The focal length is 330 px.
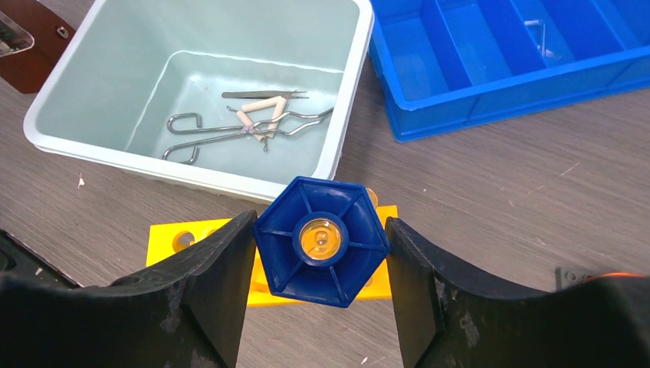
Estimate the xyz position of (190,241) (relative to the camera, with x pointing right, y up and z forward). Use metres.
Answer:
(-0.127, -0.052, 0.307)

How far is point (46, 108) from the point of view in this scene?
0.306 metres

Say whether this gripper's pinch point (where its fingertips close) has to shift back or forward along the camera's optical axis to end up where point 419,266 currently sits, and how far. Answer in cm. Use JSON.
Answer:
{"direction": "back", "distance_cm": 5.4}

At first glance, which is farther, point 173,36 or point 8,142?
point 8,142

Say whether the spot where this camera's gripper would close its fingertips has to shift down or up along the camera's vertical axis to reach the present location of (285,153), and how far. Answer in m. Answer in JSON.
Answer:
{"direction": "up", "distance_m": 0.056}

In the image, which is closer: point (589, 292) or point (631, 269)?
point (589, 292)

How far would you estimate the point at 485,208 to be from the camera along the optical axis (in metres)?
0.372

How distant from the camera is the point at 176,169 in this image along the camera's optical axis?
264mm

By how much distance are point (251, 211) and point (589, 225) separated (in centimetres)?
37.7

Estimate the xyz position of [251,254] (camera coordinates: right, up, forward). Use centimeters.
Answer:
(-3.2, -3.0, 14.1)

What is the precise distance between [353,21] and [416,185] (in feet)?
0.627

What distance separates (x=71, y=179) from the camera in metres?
0.445

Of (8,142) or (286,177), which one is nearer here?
(286,177)

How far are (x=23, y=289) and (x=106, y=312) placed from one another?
0.012 metres

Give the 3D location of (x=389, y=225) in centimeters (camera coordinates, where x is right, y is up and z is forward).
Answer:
(2.6, -1.7, 14.0)

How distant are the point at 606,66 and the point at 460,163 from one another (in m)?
0.166

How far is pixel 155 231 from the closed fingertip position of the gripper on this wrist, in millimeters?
224

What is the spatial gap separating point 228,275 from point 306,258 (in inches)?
1.28

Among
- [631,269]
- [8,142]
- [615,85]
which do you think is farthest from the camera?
[8,142]

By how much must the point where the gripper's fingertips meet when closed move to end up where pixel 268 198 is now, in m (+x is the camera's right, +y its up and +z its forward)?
(-0.042, 0.006, 0.106)

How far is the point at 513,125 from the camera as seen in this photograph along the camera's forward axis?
0.402 metres

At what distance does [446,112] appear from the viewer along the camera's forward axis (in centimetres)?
35.9

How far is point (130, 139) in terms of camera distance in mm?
403

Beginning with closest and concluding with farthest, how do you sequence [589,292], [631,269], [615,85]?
[589,292]
[631,269]
[615,85]

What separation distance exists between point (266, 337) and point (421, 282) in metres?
0.304

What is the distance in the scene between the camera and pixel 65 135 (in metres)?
0.323

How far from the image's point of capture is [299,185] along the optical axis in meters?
0.144
